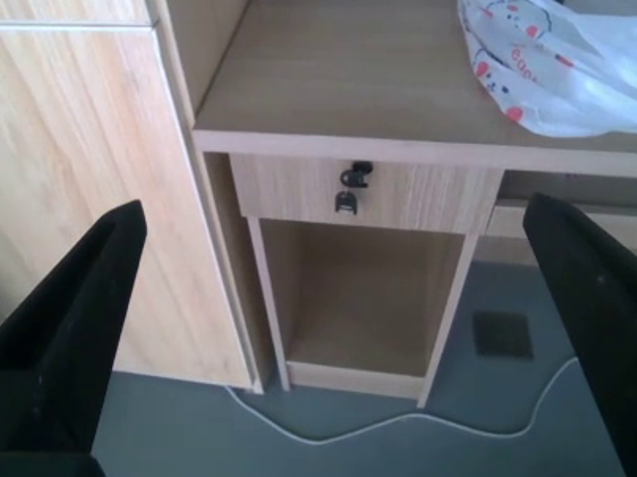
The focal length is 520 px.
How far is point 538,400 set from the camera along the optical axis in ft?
3.498

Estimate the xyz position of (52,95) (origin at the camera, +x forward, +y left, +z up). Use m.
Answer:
(0.516, 0.273, 0.147)

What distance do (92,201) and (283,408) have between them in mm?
619

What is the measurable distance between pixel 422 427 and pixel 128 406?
0.600 meters

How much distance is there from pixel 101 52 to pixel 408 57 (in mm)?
334

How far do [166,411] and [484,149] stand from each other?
2.772 feet

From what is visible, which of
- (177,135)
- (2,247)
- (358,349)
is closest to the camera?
(177,135)

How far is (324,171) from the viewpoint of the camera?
0.565 m

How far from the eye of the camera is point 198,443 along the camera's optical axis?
101.8 centimetres

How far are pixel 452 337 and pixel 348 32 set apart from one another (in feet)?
2.404

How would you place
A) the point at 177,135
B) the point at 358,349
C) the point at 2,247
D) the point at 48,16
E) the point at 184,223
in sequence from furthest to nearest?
the point at 358,349, the point at 2,247, the point at 184,223, the point at 177,135, the point at 48,16

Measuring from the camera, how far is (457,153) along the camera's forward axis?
0.516m

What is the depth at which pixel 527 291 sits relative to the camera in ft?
3.945

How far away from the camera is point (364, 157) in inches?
20.81

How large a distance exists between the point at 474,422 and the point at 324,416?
29.6 cm

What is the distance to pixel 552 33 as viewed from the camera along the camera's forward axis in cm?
46.9

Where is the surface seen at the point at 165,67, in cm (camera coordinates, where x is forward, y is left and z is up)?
(47.9, 14.4, 16.0)

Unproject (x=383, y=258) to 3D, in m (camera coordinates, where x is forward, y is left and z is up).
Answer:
(1.130, -0.138, -0.045)

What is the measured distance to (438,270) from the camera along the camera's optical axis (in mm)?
897

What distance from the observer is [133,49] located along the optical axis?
46.6 cm

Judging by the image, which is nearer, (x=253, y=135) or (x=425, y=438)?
(x=253, y=135)

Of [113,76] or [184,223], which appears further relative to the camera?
[184,223]

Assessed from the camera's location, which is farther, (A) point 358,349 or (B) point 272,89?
(A) point 358,349
